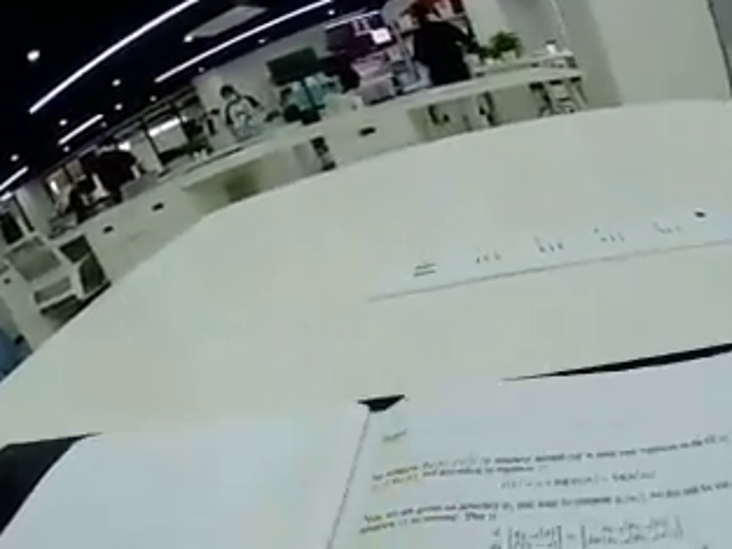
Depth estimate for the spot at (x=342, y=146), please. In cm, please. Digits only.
218
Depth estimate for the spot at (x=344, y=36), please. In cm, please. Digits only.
459
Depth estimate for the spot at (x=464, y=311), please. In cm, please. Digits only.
26
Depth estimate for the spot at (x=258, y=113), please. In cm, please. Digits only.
574
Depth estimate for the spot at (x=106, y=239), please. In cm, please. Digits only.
247
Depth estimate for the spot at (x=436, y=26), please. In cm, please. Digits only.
392
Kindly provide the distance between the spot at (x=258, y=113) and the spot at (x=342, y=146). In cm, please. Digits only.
399
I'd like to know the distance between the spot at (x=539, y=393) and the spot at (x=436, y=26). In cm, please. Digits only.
441
